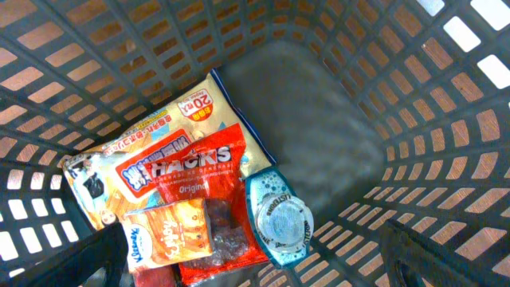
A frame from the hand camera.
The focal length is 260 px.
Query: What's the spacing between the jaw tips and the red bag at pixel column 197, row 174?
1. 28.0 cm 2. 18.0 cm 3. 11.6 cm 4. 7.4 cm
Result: 2
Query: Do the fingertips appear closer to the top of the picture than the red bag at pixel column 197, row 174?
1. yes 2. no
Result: 2
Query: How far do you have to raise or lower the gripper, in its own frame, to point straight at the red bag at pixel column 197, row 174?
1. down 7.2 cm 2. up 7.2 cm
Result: 1
